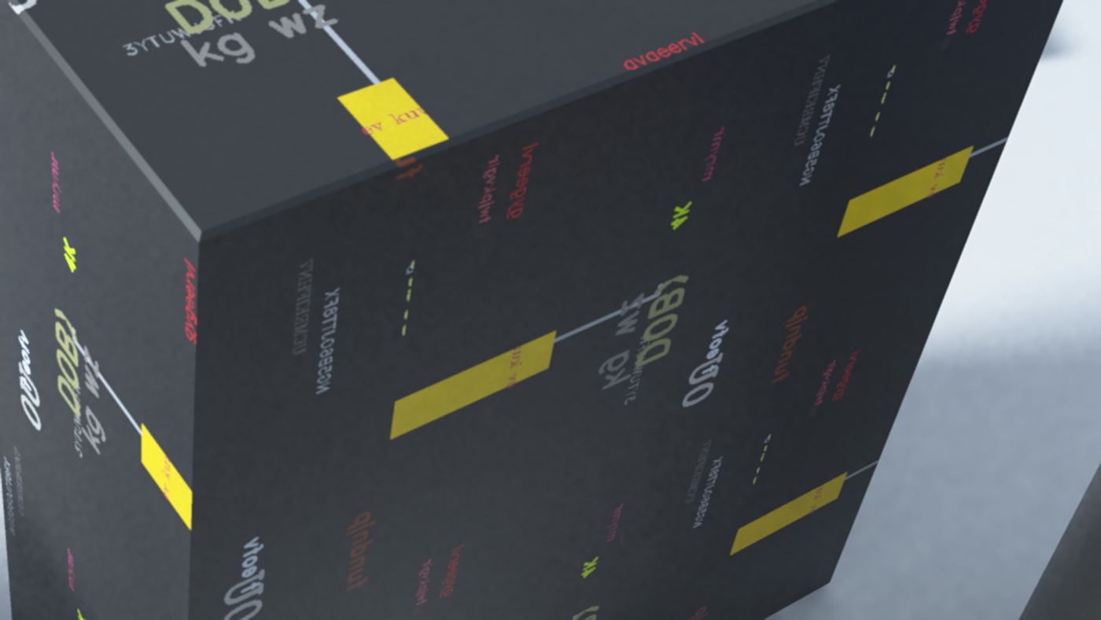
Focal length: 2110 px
> Guess how far the spot at pixel (361,426) is from the lens. Measure in centimeters.
Roughly 30.4 cm from the viewpoint.
> If I'm looking through this camera, how far away is the spot at pixel (593,333)? Measure in centimeters.
32.6 cm or so.
> I'd like the distance from the camera to the spot at pixel (445,429). Measure in centimeters.
About 31.9 cm from the camera.
> Does the spot at pixel (442,157) lie farther from the camera than the spot at pixel (729,581)? Reply YES or NO.
NO
